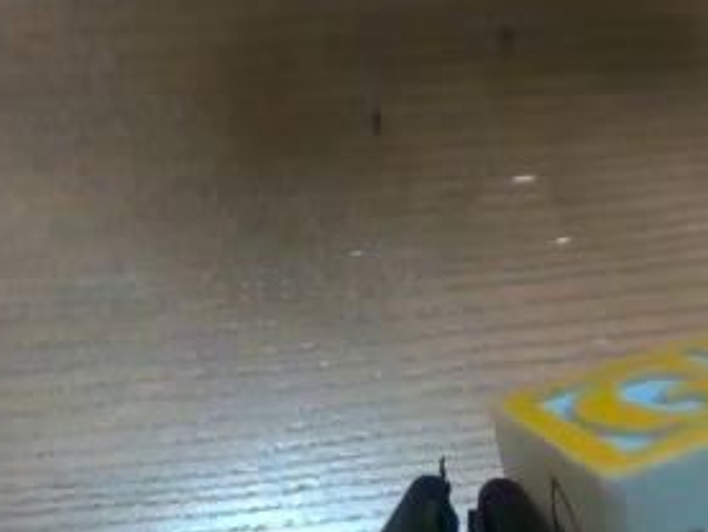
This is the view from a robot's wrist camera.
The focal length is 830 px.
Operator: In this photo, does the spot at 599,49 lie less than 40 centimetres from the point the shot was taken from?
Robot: Yes
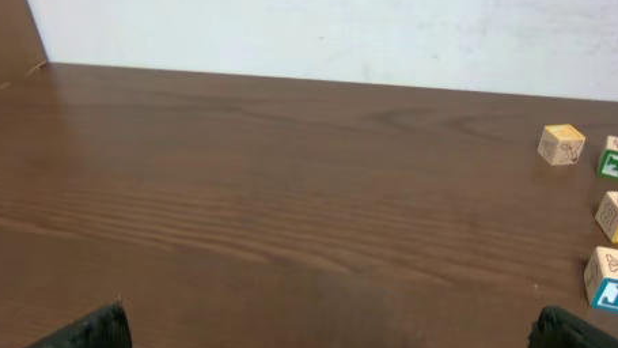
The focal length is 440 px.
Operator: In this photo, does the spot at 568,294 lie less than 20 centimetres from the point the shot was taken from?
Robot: No
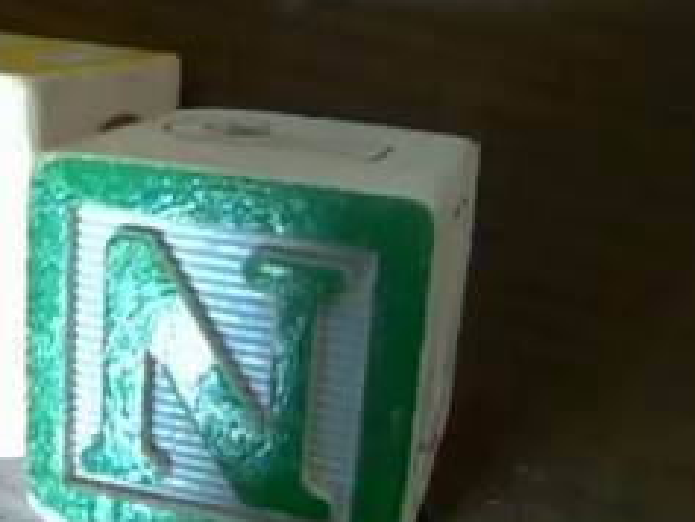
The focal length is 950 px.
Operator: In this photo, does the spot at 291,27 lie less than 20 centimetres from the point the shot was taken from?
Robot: Yes
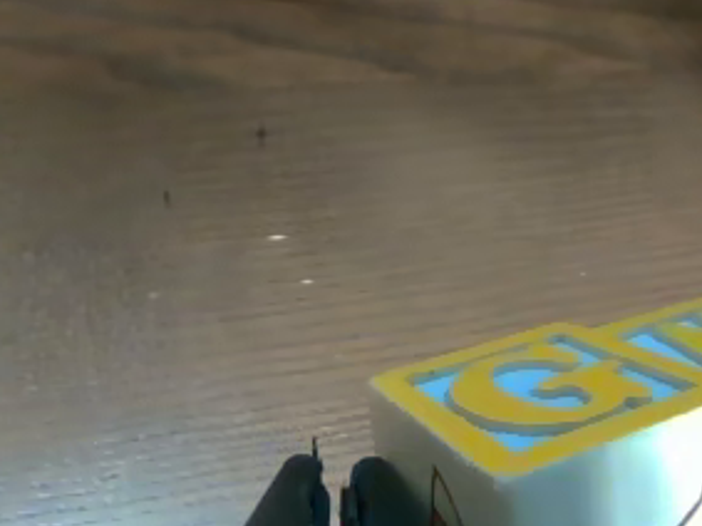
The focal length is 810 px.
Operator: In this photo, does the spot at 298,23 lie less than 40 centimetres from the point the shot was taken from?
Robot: Yes
